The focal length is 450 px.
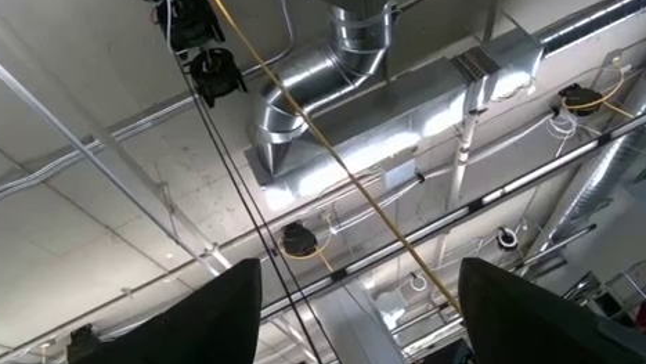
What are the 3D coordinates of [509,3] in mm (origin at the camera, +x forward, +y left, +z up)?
(2561, -1053, 1006)

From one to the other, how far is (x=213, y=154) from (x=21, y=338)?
7.238 ft

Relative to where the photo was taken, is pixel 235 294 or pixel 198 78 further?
pixel 198 78

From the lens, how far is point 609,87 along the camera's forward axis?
12.680ft

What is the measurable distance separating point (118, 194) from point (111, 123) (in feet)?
1.759

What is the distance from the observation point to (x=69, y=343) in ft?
11.867

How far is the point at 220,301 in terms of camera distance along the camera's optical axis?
3.09 inches

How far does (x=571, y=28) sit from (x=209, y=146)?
87.31 inches

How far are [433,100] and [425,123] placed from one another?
0.174m

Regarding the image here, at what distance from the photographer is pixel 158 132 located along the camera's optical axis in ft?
7.522

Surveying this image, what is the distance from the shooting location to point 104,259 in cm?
293.0

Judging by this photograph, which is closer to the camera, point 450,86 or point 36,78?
point 36,78

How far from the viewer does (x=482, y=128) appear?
144.55 inches

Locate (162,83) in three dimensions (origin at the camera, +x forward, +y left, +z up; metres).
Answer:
(2.076, 0.747, 0.455)

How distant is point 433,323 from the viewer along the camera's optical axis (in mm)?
5228

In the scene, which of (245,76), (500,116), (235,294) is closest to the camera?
(235,294)

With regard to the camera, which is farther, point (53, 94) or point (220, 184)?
point (220, 184)

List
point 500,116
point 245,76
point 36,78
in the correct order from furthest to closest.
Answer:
point 500,116, point 245,76, point 36,78

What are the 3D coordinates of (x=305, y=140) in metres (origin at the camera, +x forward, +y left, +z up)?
(2.482, 0.101, 0.227)

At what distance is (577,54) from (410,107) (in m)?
1.758

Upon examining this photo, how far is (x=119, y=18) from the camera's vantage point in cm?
175.5

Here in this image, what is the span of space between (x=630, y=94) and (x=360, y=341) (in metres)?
3.243

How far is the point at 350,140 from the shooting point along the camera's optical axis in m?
2.362
